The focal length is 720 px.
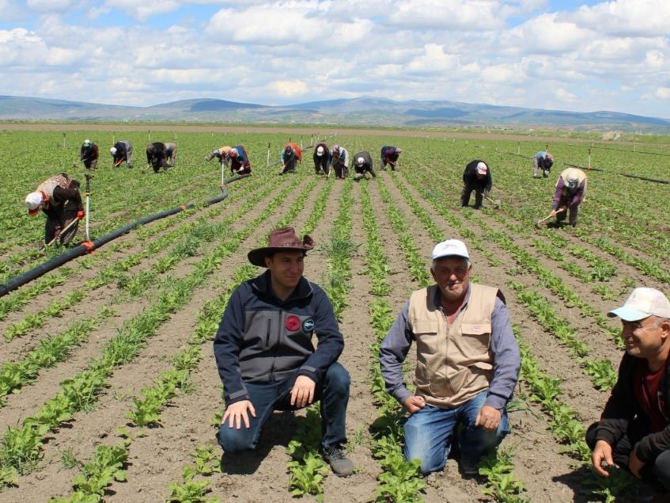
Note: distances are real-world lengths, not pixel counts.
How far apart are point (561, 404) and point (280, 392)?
2.23 meters

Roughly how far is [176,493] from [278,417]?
142cm

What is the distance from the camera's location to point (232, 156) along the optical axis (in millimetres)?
23406

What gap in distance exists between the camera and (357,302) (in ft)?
28.6

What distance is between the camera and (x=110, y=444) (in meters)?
4.80

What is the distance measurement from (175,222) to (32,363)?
8403mm

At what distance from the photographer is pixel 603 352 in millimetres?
7019

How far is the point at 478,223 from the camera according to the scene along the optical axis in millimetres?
14965

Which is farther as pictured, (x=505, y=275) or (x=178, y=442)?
(x=505, y=275)

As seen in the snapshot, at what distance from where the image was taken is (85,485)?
409cm

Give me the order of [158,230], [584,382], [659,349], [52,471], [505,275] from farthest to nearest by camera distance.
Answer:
[158,230] > [505,275] > [584,382] > [52,471] > [659,349]

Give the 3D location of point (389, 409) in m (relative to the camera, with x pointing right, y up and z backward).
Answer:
(0.41, -1.18, -5.39)

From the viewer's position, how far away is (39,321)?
738 cm

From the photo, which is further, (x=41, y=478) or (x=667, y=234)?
(x=667, y=234)

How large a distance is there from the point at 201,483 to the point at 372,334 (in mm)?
3562

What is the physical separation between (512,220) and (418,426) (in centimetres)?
1173

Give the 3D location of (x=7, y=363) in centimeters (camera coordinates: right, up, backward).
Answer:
(-273, -94, -594)

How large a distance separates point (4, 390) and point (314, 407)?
2398mm

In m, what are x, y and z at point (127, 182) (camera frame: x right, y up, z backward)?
(-6.06, 2.01, -20.90)

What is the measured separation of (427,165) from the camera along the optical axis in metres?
32.0

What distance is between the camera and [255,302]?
459 cm

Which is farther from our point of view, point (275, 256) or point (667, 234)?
point (667, 234)

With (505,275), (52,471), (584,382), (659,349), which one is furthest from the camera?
(505,275)
